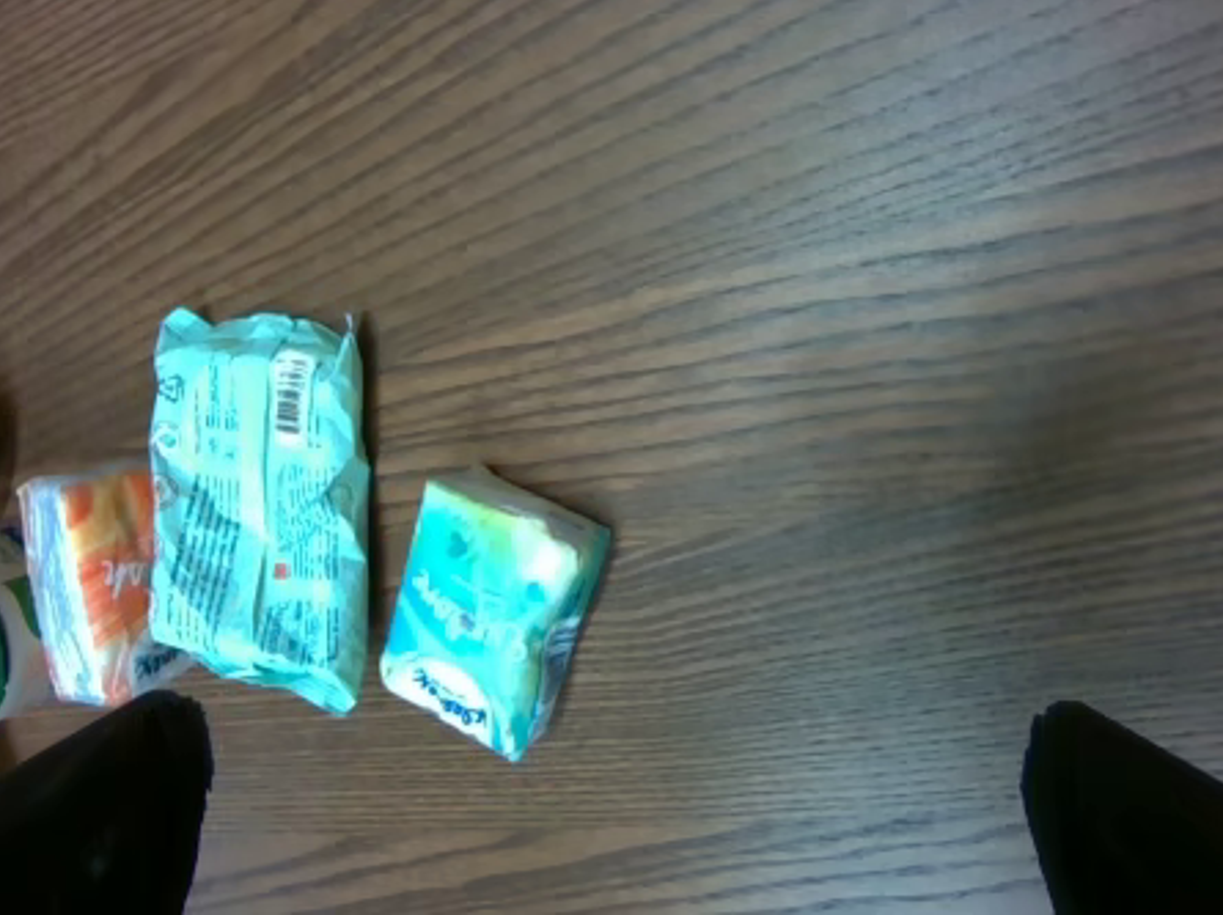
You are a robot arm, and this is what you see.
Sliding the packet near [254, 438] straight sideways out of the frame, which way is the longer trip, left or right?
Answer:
right
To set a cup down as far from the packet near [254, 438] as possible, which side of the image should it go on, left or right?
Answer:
right
